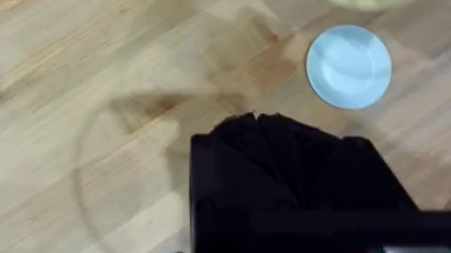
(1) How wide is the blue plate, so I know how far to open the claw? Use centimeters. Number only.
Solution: 11.7
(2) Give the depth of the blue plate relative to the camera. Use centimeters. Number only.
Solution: 43.2
